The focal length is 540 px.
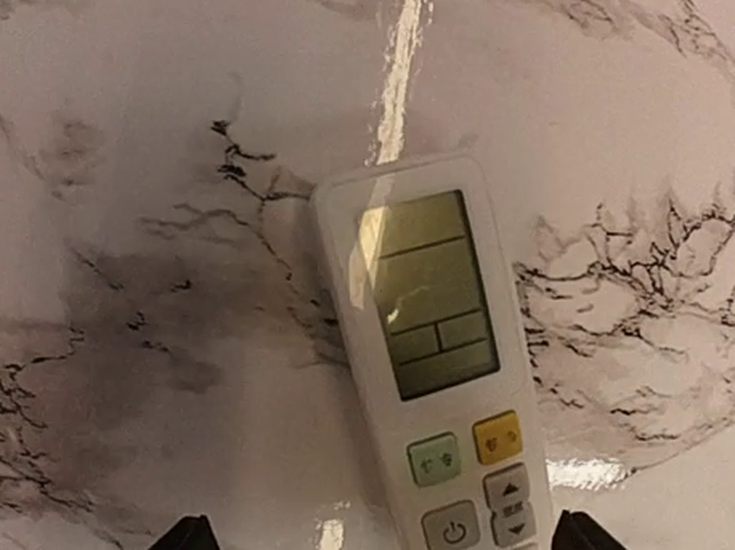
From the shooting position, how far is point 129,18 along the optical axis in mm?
106

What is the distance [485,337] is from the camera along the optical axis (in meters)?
0.119

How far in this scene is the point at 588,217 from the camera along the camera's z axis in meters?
0.128

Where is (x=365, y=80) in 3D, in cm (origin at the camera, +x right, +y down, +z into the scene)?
(-0.1, -4.3, 11.6)

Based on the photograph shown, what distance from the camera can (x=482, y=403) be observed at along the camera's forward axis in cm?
11.9

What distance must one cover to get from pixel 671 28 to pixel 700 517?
0.509ft

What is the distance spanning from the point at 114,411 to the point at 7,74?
3.29 inches

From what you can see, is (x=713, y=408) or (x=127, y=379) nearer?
(x=127, y=379)

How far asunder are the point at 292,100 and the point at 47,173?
5.9 cm

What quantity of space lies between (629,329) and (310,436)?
0.087 m

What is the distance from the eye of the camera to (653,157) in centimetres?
13.0

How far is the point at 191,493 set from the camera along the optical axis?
4.66 inches

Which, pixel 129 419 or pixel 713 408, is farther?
pixel 713 408

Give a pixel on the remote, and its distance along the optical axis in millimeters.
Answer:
[450,417], 118 millimeters

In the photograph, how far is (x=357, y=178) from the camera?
118 millimetres

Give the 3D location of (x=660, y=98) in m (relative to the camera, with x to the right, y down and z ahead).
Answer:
(0.080, -0.048, 0.129)

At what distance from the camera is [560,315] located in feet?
0.423
